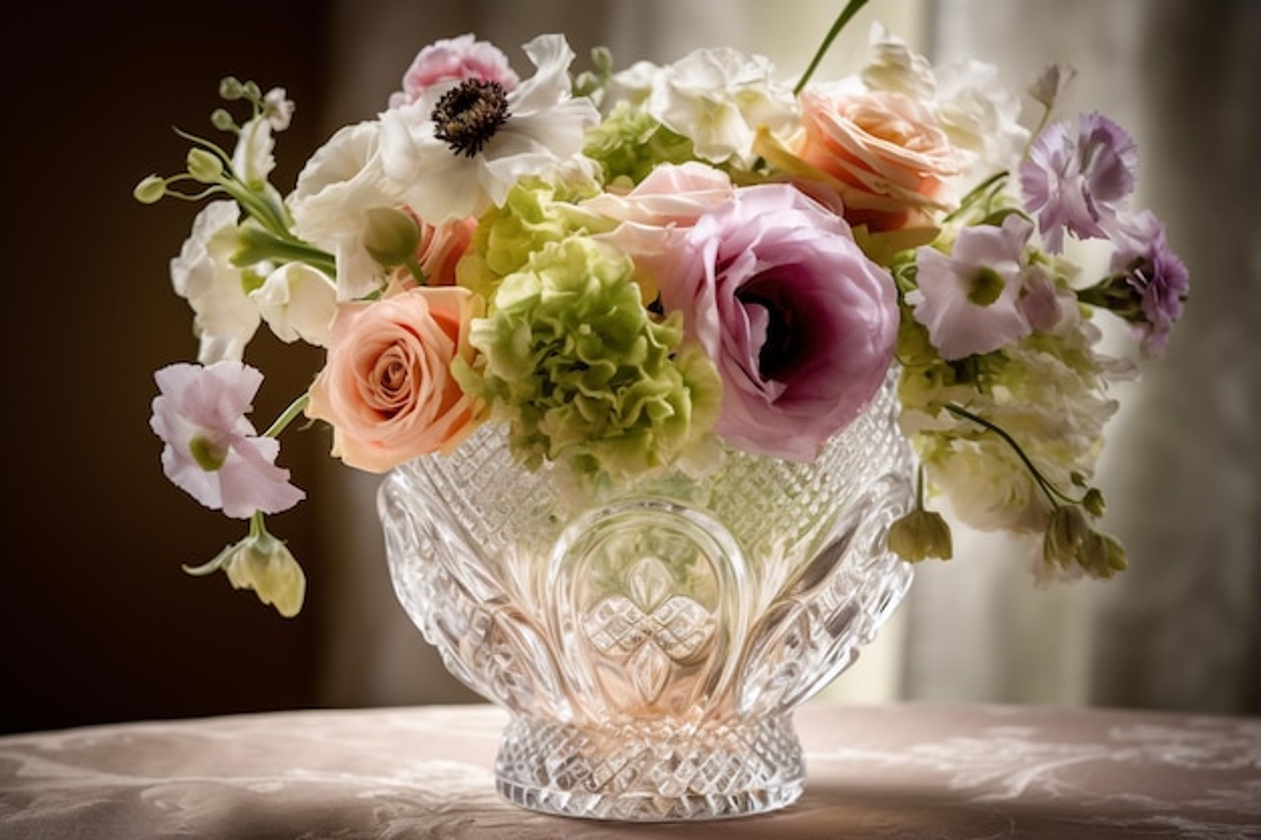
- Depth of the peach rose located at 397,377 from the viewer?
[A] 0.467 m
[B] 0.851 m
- B
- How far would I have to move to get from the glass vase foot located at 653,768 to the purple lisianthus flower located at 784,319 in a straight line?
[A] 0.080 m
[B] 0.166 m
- B
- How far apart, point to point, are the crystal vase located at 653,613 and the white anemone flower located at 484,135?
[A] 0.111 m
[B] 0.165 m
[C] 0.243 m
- B
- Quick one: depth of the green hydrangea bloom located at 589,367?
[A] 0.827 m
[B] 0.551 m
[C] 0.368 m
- A
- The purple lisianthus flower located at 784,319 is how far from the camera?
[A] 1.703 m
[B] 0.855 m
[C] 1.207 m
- B
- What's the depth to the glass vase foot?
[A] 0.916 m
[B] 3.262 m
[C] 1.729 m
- A
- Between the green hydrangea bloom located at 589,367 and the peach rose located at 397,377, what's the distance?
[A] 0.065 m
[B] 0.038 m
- A
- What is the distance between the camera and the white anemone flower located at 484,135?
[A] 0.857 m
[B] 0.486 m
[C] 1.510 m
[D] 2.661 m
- A
